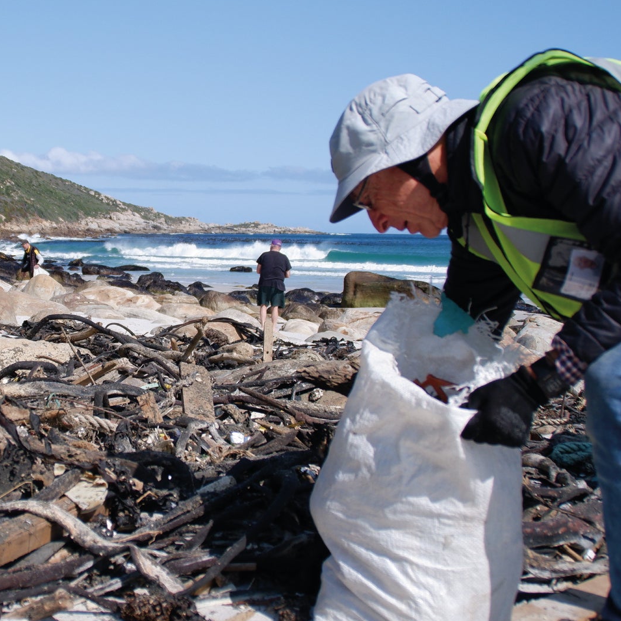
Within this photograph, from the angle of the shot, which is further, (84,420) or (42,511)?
(84,420)

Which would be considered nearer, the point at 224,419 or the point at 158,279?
the point at 224,419

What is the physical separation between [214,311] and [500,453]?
41.0 ft

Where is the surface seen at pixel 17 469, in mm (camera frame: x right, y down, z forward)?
(-896, 484, 2135)

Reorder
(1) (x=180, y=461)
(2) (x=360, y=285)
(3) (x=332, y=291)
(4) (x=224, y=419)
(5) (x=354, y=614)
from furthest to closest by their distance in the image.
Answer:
(3) (x=332, y=291) → (2) (x=360, y=285) → (4) (x=224, y=419) → (1) (x=180, y=461) → (5) (x=354, y=614)

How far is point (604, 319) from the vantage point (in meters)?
1.43

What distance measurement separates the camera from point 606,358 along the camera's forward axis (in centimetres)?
145

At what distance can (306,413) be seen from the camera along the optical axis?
118 inches

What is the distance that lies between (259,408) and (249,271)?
2825 cm

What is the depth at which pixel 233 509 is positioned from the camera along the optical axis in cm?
226

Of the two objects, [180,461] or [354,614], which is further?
[180,461]

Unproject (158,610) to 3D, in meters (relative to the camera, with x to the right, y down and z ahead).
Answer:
(-0.39, 0.77, 1.81)

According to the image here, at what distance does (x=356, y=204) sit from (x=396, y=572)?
3.01 ft

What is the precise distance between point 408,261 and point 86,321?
33864mm

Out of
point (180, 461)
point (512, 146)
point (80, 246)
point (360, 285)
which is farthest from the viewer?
point (80, 246)

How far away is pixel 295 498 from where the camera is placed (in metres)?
2.41

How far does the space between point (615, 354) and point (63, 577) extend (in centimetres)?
151

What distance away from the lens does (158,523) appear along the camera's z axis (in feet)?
7.00

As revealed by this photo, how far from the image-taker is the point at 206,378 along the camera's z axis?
11.2ft

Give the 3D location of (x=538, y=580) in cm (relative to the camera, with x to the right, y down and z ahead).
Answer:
(67, 79, 210)

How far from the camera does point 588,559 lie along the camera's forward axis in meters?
2.26

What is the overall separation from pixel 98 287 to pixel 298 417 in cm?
1066

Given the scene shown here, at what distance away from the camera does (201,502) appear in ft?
7.32
